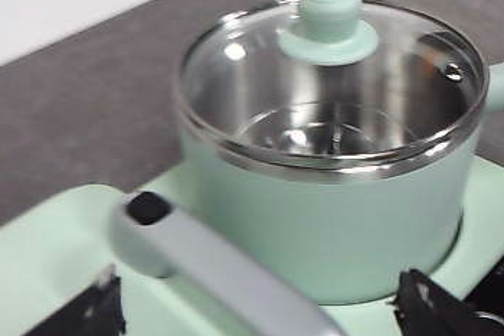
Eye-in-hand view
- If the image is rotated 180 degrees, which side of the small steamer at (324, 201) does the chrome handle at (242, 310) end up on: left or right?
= right
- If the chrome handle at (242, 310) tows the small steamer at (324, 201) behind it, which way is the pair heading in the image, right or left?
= left
